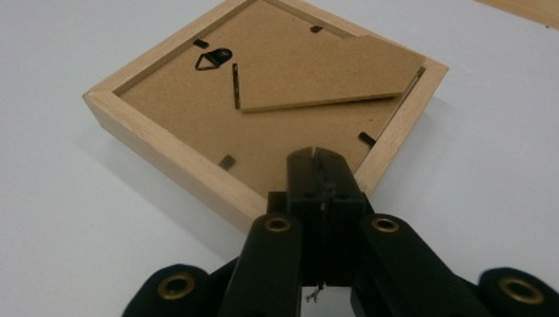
Figure out whether the point at (323, 152) or the point at (36, 175) is nearer the camera.
Answer: point at (323, 152)
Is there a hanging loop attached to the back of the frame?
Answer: Yes, a dark triangular hanging loop is attached to the back panel.
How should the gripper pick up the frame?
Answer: Grip one wooden side rail firmly, avoiding the loose stand.
In terms of depth, which comes first from the camera: the point at (461, 176) or the point at (323, 293)?
Answer: point at (323, 293)
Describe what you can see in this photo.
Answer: A light wooden picture frame lies face down on a pale surface, showing its brown backing board with a stand, a hanging loop and dark tabs around the edge. A black gripper with brass-coloured rings at its joints reaches in from the bottom of the view.
What's the distance to the small turn clips at (226, 162) from the camera position (cm)? Digits only.
Answer: 12.3
